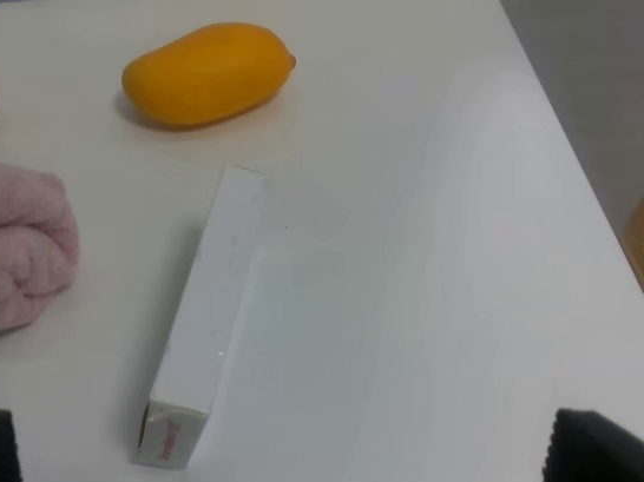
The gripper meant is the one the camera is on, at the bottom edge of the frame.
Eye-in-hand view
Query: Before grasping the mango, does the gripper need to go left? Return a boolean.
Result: True
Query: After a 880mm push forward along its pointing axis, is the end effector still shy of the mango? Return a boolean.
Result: False
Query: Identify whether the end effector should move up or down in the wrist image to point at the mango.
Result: Up.
